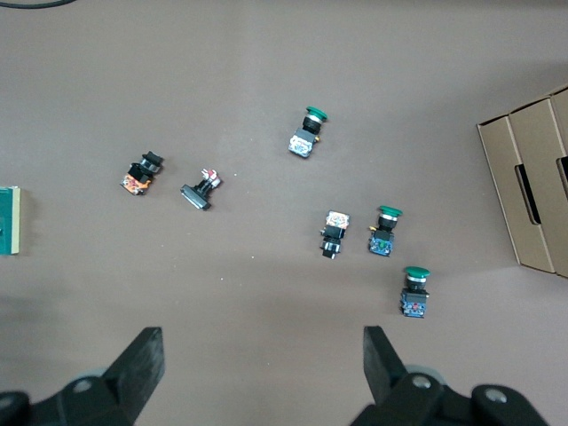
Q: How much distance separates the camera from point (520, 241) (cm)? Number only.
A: 54.3
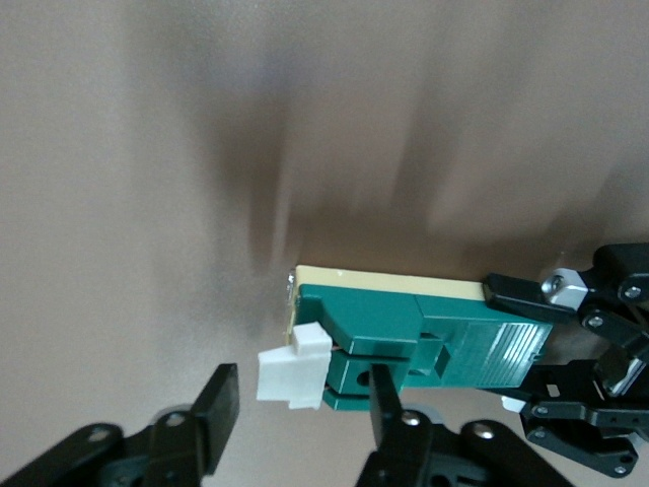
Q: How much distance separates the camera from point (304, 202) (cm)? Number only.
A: 17.0
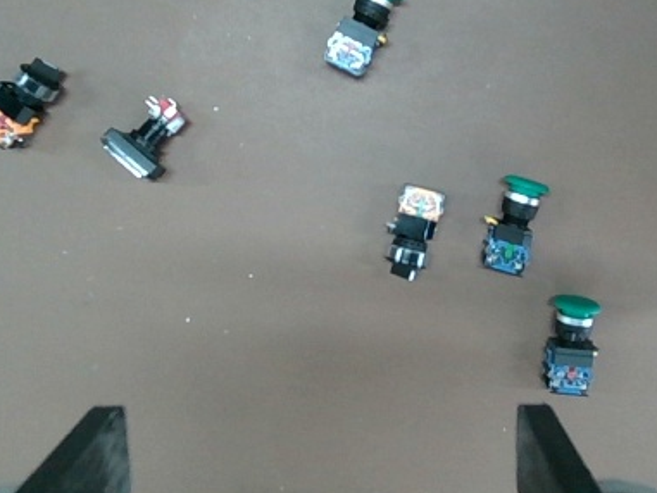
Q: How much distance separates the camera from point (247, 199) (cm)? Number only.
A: 57.8
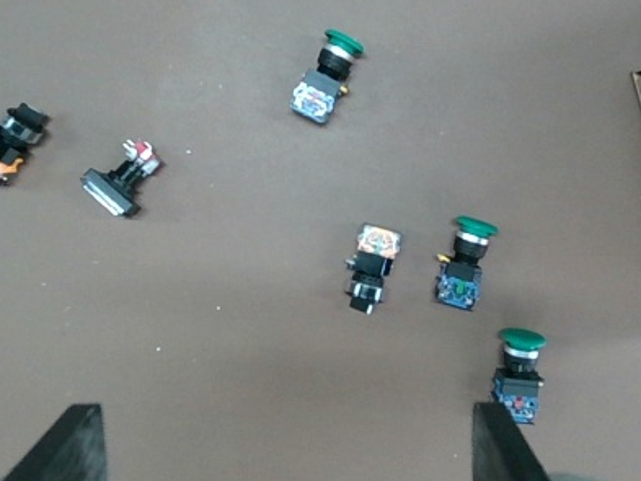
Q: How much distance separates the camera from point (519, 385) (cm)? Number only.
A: 56.2
